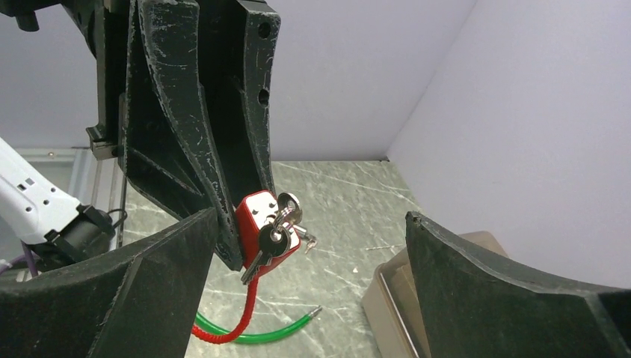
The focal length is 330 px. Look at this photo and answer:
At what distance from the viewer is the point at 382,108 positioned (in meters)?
0.867

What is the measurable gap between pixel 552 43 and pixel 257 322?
72.7 centimetres

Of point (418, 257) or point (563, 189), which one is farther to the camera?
point (563, 189)

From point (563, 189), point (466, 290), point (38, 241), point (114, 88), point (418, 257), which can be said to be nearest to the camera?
point (466, 290)

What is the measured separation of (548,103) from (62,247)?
80.1cm

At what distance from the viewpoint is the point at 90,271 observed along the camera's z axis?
0.079m

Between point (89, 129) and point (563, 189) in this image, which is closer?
point (89, 129)

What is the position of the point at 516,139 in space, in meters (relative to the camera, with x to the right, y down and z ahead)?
(0.407, -0.079, 0.643)

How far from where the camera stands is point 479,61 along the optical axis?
0.713m

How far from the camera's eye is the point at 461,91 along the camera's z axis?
0.760m

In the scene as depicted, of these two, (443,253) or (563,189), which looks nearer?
(443,253)

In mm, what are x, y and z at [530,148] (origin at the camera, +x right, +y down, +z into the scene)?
(419, -59, 618)

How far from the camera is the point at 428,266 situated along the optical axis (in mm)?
116

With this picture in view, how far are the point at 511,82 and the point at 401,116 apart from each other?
310 mm

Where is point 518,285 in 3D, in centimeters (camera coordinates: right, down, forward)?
(4.2, 2.2, 6.5)

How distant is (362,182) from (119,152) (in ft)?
2.482

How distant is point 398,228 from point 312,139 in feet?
1.046

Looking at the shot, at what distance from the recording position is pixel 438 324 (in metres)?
0.106

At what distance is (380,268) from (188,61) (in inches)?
19.85

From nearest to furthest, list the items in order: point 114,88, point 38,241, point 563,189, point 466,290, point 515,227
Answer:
point 466,290, point 114,88, point 38,241, point 563,189, point 515,227

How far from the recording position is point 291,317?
58.1cm

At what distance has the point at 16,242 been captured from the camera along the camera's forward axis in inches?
20.86

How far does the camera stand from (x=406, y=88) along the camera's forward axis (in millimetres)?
841
